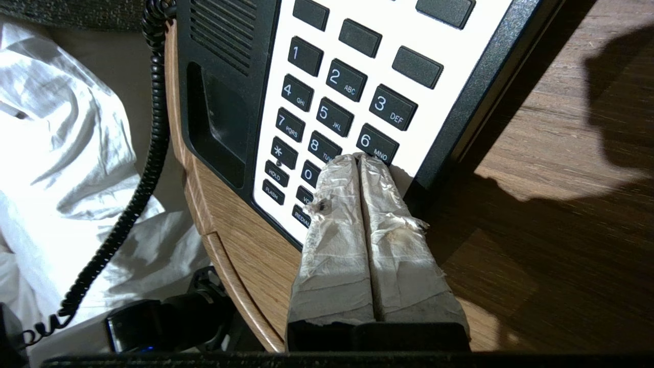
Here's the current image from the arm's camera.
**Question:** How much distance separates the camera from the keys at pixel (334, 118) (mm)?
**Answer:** I'd estimate 115 mm.

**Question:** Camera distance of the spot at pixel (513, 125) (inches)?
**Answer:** That's 4.6 in.

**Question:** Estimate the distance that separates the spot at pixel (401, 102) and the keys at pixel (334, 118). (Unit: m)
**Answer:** Close to 0.026 m.

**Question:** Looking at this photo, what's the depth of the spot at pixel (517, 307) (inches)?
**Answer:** That's 5.2 in.

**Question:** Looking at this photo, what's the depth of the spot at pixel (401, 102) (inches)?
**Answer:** I'd say 3.8 in.

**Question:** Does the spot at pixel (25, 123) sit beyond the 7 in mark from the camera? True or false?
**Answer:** True

